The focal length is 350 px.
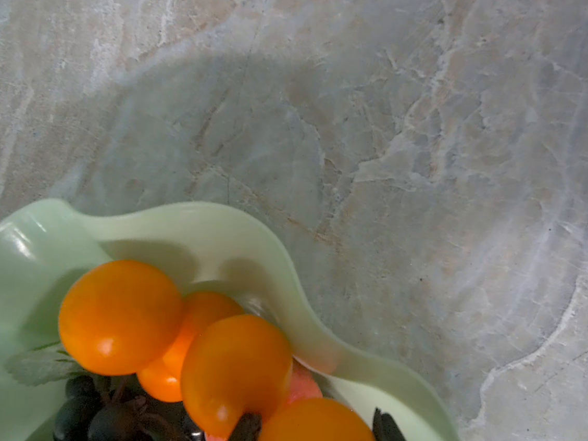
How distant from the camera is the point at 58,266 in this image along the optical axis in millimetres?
132

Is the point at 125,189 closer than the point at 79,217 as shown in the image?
No

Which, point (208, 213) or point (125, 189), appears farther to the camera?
point (125, 189)

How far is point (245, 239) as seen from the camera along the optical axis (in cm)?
10.5

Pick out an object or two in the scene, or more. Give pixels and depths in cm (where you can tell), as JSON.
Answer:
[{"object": "fruit bowl", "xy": [189, 222], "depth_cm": 10.7}, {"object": "pinkish peach", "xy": [305, 383]}]

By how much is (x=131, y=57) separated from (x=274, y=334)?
0.510ft

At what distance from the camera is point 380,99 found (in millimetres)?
152

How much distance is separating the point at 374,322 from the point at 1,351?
0.507ft

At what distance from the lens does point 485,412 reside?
5.55 inches

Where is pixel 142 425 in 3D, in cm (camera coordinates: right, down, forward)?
(-6.5, 8.4, 15.4)

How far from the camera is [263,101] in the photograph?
16.6 centimetres

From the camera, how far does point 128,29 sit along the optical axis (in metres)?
0.185

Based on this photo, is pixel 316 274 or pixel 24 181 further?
pixel 24 181

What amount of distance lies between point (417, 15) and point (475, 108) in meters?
0.044

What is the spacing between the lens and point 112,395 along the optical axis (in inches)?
6.27

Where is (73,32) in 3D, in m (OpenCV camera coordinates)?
(-0.114, -0.092, 0.194)

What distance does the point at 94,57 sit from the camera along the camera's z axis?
0.625 ft

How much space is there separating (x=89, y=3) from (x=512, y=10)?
200mm
